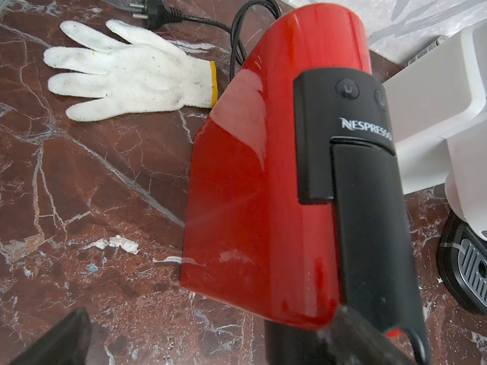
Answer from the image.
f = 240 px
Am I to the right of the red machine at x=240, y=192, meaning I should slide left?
Nope.
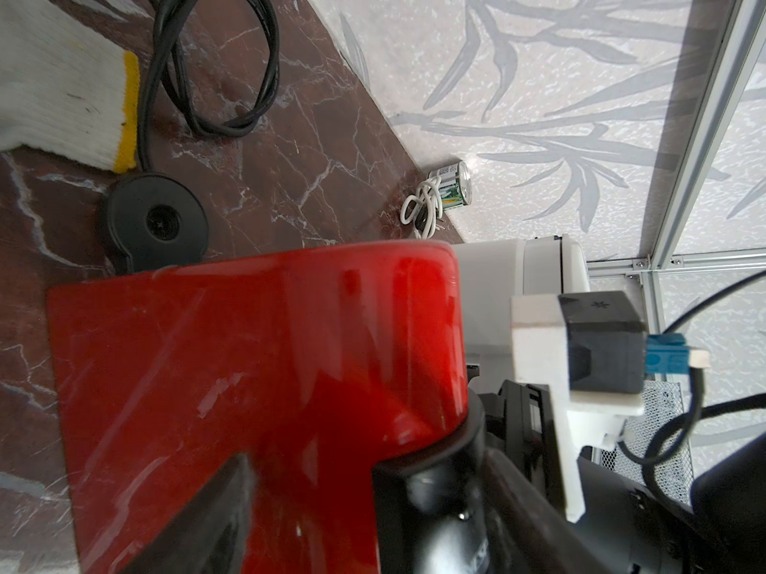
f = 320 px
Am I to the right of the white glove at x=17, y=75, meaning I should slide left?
Yep.
